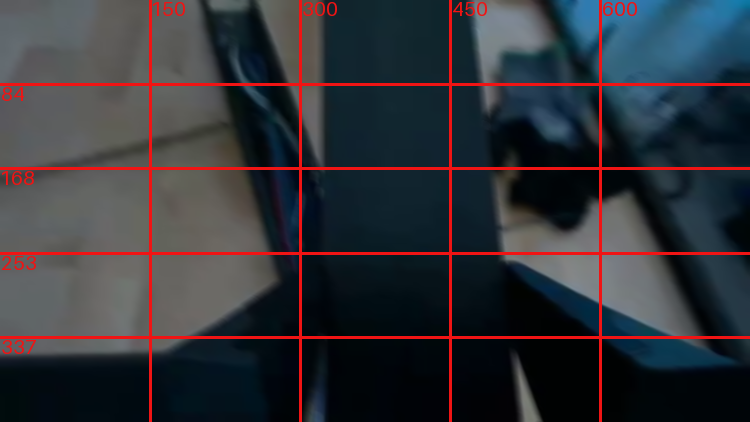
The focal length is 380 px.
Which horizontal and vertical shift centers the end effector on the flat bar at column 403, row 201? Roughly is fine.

left 0 cm / up 2 cm

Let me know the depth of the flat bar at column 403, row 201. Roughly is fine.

10 cm

